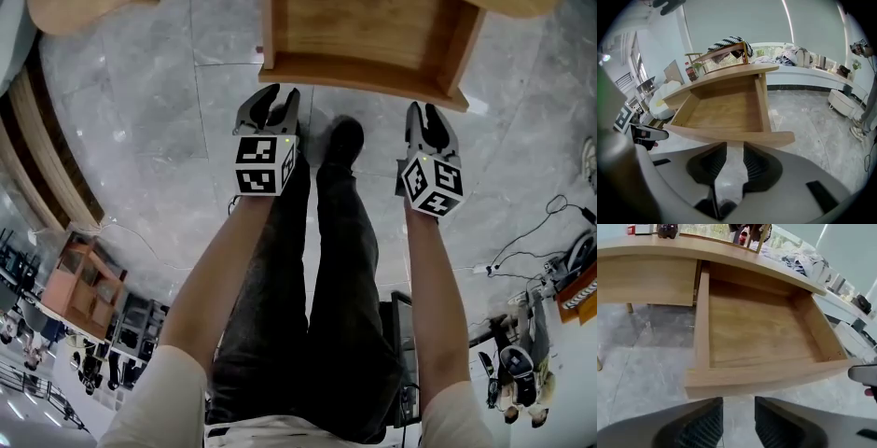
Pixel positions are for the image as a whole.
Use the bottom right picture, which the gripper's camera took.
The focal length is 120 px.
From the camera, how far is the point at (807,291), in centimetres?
approximately 37.0 cm
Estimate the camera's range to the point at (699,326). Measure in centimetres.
approximately 14.5 cm
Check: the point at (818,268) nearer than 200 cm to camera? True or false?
true
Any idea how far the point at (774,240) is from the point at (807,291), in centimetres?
approximately 129.9 cm
